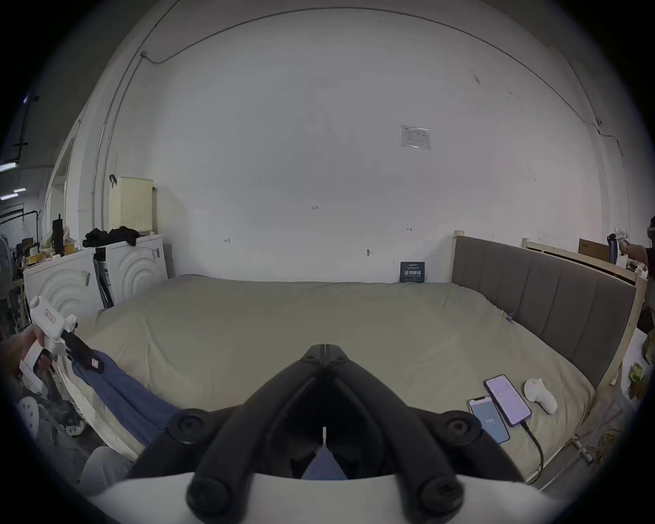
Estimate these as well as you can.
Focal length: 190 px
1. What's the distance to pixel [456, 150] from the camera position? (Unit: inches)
40 in.
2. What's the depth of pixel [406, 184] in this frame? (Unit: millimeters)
1118 mm.
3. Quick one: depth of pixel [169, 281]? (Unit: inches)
43 in.
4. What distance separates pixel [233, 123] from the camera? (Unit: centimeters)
109 cm.
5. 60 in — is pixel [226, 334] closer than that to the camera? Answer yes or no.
Yes.
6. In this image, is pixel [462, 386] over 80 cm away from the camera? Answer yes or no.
No.
